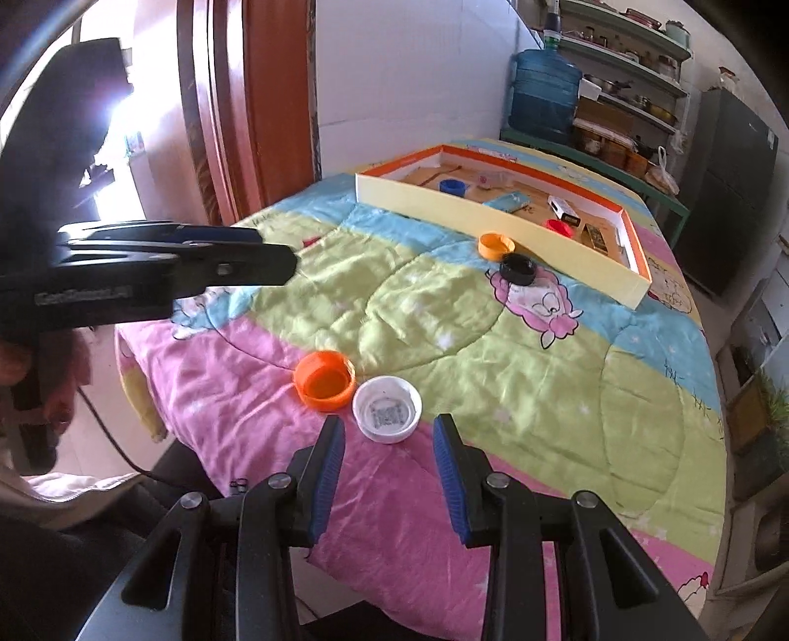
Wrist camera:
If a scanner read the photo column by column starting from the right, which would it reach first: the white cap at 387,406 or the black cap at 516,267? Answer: The black cap
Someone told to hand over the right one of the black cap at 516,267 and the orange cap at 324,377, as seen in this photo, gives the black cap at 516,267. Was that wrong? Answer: No
